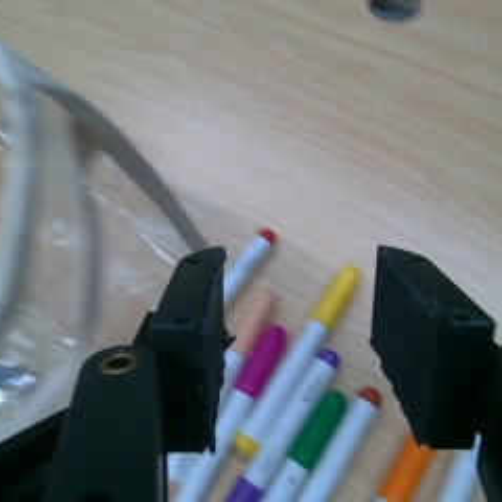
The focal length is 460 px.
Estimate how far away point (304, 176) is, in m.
0.350
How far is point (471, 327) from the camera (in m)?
0.070
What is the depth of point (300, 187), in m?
0.346
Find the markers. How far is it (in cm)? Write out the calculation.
Pixel: (335, 291)
Edges: (241, 452), (354, 269)
Size in the image = √((354 − 241)² + (452 − 269)²) = 215 px
Actual size ≈ 13.2 cm
Distance = focal length × actual size ÷ size in the image = 460 × 13.2 ÷ 215 = 28.2 cm
